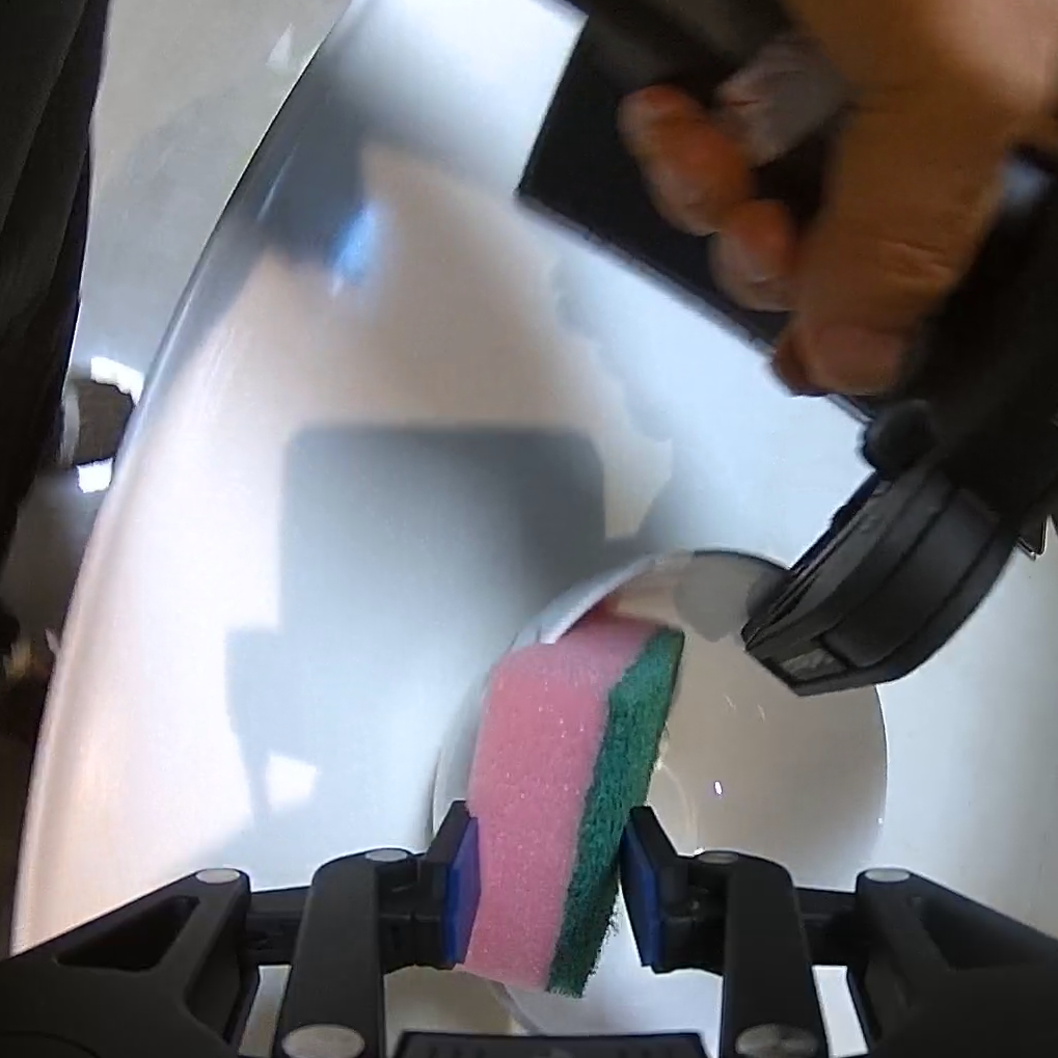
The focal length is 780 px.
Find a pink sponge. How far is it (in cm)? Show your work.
Location: (574, 712)
Opposite edges: (470, 774), (626, 815)
Size in pixels = √((626 − 470)² + (815 − 774)²) = 161 px
Physical size ≈ 2.8 cm
Depth = focal length × physical size ÷ size in pixels = 780 × 2.8 ÷ 161 = 13.6 cm
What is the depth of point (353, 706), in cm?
20.9
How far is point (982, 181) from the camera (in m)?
0.072
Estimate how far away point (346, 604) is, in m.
0.206
